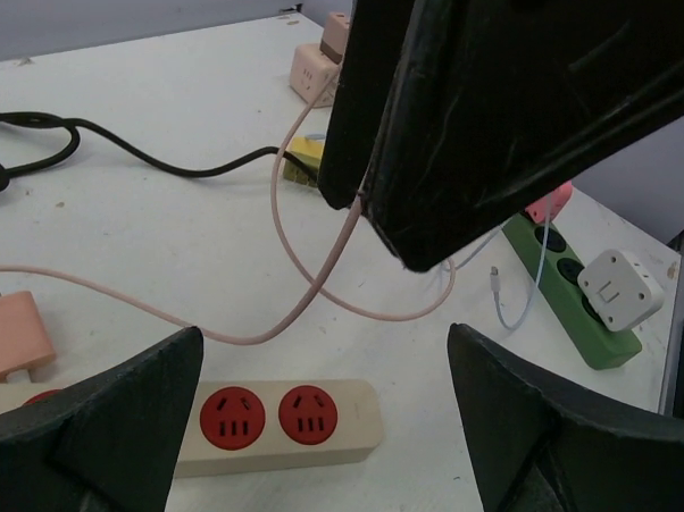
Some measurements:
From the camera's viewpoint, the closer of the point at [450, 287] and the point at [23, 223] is the point at [23, 223].
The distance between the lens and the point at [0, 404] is 0.223 metres.
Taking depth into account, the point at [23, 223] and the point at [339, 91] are 0.308 metres apart.
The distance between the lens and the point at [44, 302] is 0.299 metres.
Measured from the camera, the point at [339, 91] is 0.143 metres away.
